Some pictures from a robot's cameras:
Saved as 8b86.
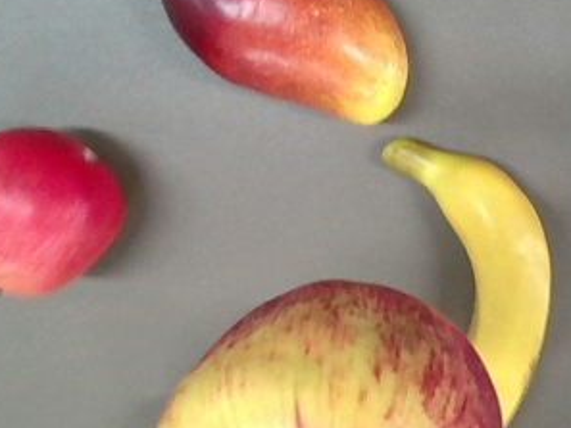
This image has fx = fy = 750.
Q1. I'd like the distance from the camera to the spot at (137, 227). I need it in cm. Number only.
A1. 40.6

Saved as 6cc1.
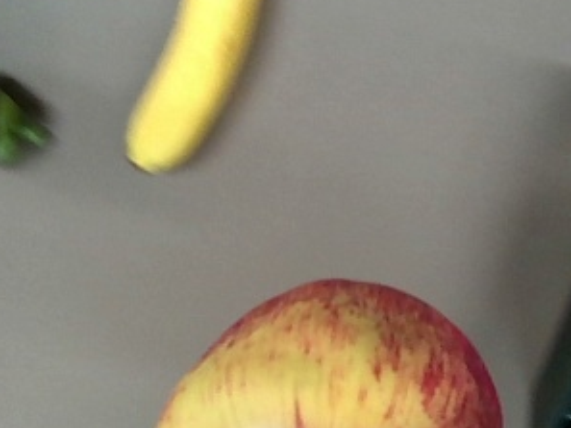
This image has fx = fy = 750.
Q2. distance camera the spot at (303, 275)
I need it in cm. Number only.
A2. 49.2

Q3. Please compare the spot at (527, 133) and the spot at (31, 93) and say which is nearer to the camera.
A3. spot at (527, 133)

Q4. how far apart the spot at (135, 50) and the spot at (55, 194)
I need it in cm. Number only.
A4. 11.7

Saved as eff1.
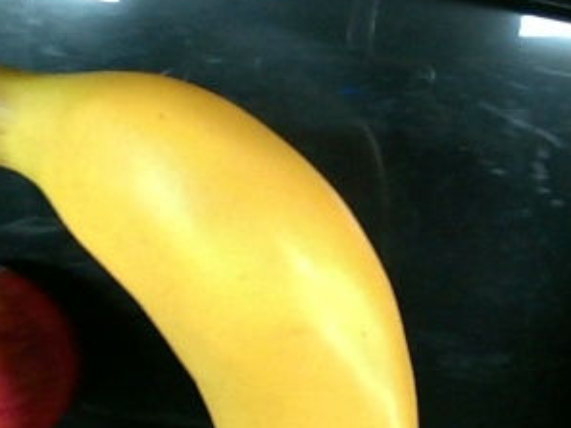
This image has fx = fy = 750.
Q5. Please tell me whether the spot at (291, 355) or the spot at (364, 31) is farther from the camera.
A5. spot at (364, 31)

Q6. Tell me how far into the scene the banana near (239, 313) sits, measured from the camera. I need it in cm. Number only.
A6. 12.7

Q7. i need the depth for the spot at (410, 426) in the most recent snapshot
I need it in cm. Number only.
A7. 13.6

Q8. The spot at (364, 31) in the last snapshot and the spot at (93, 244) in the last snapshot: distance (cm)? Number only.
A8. 13.7

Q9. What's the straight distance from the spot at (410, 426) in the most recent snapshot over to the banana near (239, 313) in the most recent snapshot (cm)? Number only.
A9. 3.9

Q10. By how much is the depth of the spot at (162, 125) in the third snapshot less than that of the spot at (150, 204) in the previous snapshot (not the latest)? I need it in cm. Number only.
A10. 37.6

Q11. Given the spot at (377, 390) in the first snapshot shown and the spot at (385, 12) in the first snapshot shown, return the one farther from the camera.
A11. spot at (385, 12) in the first snapshot shown

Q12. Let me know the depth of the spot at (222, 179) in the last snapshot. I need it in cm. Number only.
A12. 12.7

